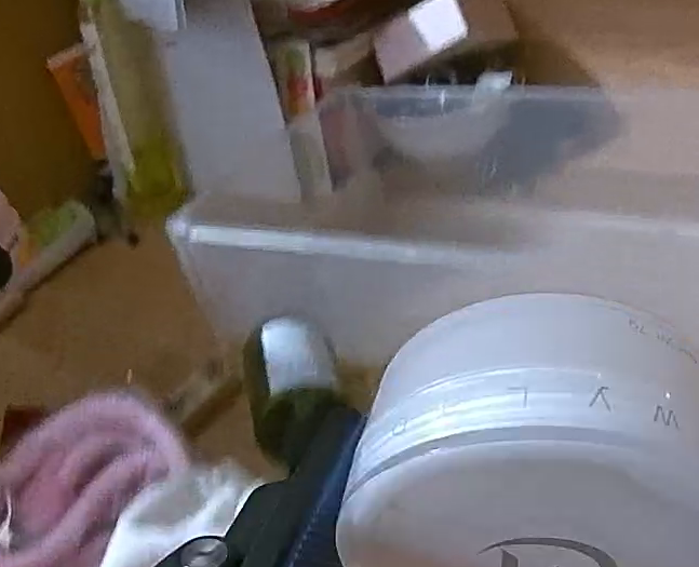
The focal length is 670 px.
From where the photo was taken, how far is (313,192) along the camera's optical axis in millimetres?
388

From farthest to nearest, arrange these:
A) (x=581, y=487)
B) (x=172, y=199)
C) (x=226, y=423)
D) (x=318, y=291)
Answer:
(x=172, y=199) > (x=226, y=423) > (x=318, y=291) > (x=581, y=487)

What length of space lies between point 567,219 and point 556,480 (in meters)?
0.310

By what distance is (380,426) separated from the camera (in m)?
0.096

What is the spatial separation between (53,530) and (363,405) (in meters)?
0.143

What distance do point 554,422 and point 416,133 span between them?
1.106 ft

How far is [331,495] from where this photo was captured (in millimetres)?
97

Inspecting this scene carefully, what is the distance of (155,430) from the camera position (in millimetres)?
256

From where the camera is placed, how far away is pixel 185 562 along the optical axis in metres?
0.081

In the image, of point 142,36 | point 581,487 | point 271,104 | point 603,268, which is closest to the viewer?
point 581,487

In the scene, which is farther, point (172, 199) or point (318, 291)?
point (172, 199)

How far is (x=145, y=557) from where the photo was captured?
6.59 inches

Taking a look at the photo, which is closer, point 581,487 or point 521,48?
point 581,487

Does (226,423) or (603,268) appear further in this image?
(226,423)

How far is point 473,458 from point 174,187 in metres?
0.486

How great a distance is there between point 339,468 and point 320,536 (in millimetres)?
12

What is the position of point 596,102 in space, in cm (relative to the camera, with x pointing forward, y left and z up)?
(32.0, -12.5, 9.5)

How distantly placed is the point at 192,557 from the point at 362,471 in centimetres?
2.7

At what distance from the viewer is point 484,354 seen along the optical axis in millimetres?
93

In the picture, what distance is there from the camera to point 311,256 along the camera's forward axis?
0.873 feet

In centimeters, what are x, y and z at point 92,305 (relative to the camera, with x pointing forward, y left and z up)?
(43.1, 17.7, -1.5)

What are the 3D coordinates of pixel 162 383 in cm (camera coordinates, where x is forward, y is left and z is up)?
(34.3, 10.1, -5.2)

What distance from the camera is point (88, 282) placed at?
45.8 centimetres
